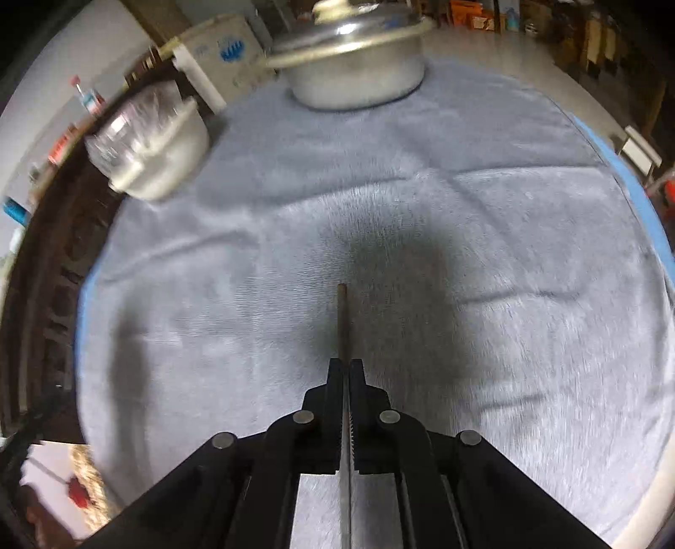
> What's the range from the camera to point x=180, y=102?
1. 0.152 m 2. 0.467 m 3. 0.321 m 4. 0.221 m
4.
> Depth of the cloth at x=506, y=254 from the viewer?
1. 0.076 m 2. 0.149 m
2.
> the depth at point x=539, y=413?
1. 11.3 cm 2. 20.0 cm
1.
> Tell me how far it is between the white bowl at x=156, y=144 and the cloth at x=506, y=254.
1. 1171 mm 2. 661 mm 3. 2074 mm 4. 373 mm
4.
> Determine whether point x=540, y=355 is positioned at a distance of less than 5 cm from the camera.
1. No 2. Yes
1.
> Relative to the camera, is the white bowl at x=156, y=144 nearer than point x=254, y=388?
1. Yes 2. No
2.
